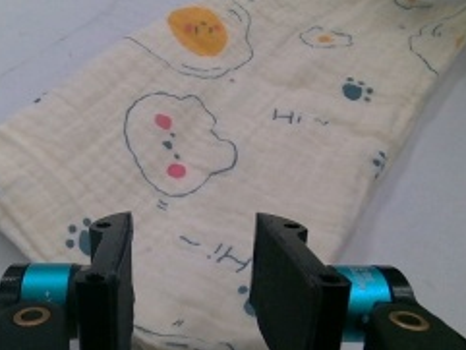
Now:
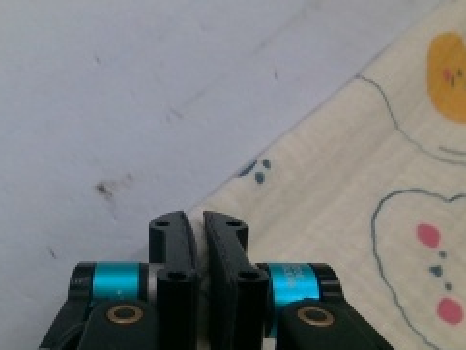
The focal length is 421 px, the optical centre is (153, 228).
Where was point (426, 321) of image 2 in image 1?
[159, 177]
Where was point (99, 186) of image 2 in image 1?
out of view
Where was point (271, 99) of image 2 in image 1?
[64, 67]
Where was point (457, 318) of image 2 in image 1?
[181, 174]
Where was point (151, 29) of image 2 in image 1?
out of view
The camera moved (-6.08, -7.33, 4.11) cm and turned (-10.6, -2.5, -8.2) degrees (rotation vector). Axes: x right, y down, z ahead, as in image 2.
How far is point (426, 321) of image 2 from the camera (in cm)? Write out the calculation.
In image 1: (159, 177)
Lens distortion: small
With the camera's turn undone = (159, 177) rotated by (10.6, 2.5, 8.2) degrees = (191, 98)
Disparity in x = 191 - 426 = -235 px
Pixels from centre = 191 - 153 = 38 px
Depth = (focal length * move right - pixels from centre * move ahead) / disparity = (421 * (-6.08) - 38 * 4.11) / (-235) = (-2559.68 - 156.18) / (-235) = -2715.86 / (-235) = 11.6 cm
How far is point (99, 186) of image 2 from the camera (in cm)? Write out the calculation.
In image 1: out of view, so can't triangulate
Depth: about 14.1 cm
